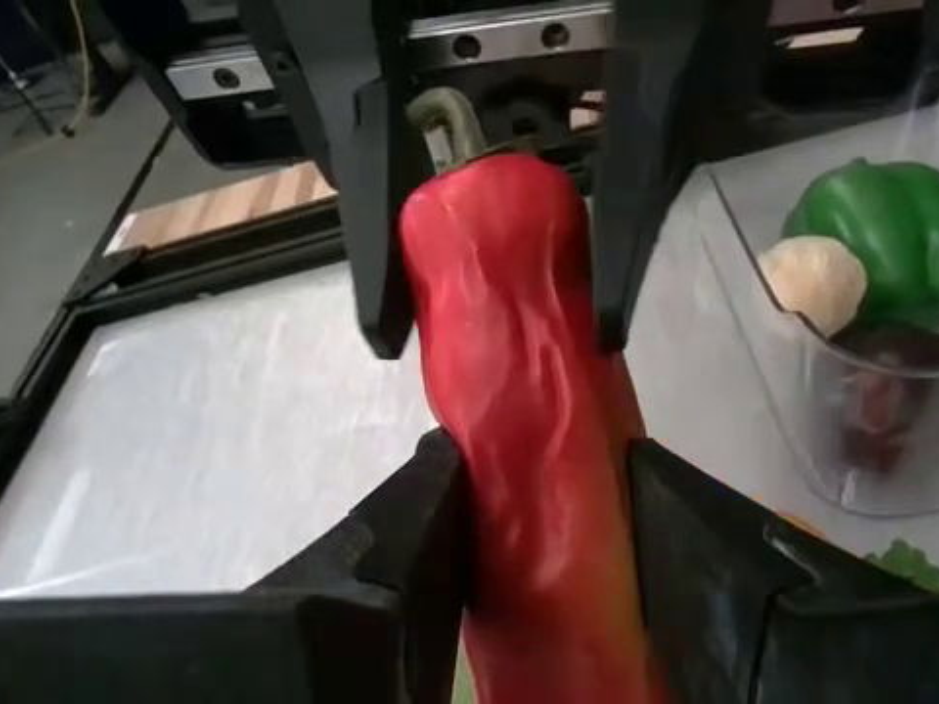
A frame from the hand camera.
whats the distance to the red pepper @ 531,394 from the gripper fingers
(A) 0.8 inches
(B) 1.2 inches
A
